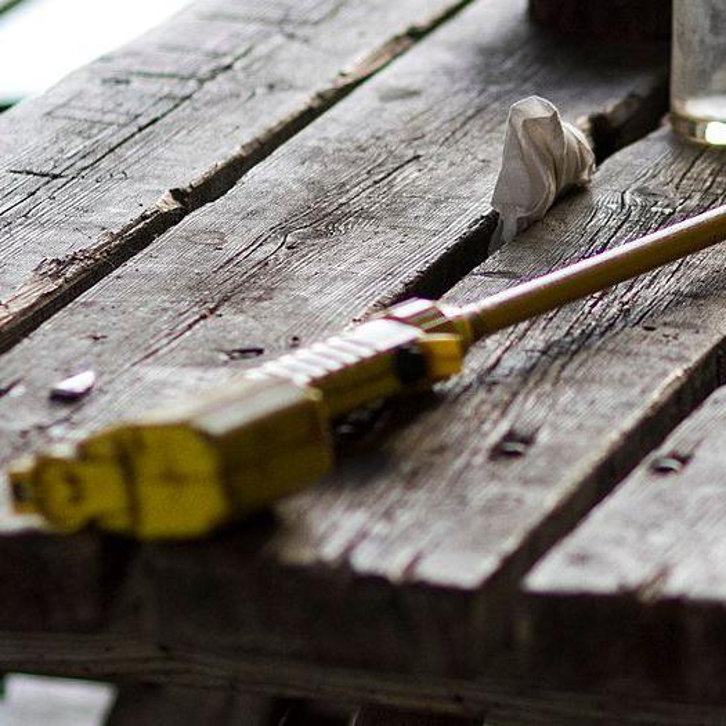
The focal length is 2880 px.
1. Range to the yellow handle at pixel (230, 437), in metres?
1.334 m
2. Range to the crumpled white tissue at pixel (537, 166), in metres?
1.764 m
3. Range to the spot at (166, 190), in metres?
1.796 m
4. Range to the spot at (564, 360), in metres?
1.548 m
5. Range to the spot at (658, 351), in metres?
1.559 m
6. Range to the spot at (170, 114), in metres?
1.954 m
